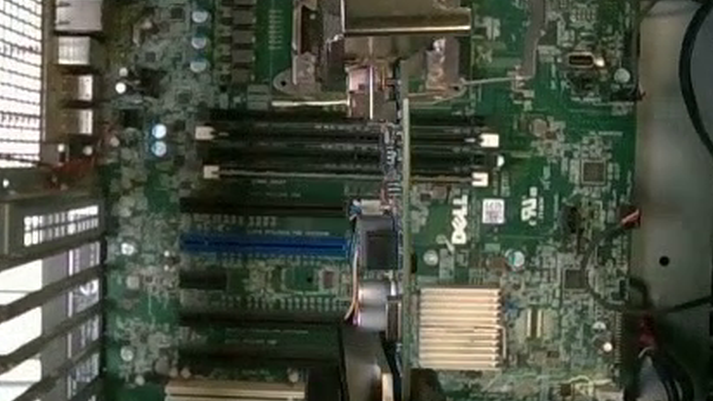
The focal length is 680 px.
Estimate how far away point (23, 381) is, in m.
0.28
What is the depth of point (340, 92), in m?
0.36
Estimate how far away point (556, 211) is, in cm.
36.3
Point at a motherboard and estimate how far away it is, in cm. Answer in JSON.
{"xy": [281, 114], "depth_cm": 36.5}
